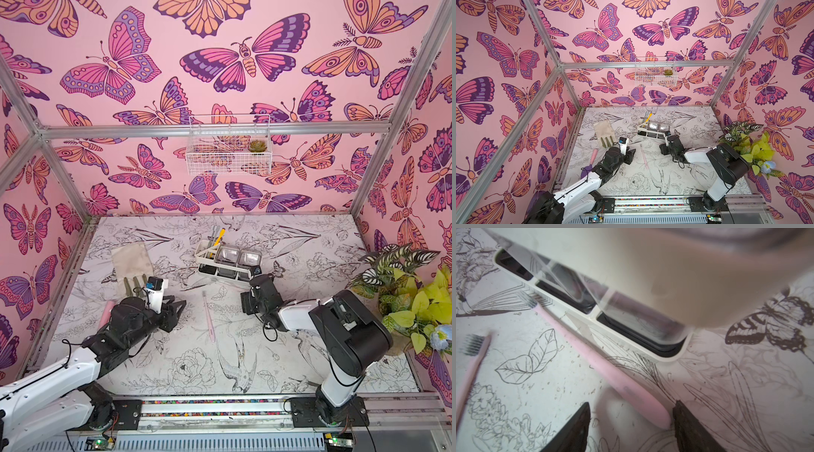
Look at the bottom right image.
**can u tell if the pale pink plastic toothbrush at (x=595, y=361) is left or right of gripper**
Left

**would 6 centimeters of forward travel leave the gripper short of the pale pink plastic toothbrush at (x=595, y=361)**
No

